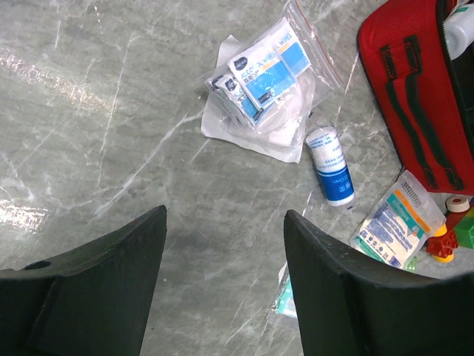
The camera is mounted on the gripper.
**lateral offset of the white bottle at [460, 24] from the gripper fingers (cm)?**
27.3 centimetres to the right

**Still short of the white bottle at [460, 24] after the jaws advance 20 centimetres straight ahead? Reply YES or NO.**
YES

